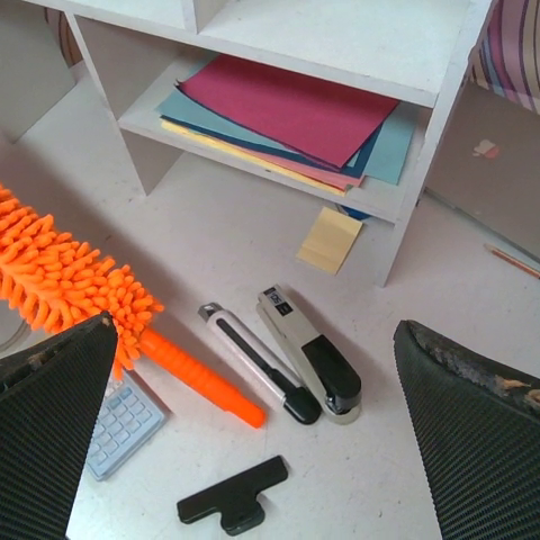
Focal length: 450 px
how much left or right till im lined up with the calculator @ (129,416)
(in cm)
Left 12.2 cm.
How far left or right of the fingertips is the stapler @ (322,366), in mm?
Right 56 mm.
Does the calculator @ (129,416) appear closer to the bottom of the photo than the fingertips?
Yes.
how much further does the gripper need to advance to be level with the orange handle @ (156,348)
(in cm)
Approx. 12.7 cm.
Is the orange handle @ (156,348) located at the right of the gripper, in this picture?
No.
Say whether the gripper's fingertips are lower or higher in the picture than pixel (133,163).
Lower.
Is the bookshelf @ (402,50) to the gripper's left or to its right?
Right.
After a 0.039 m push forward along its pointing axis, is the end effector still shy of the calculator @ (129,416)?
Yes.
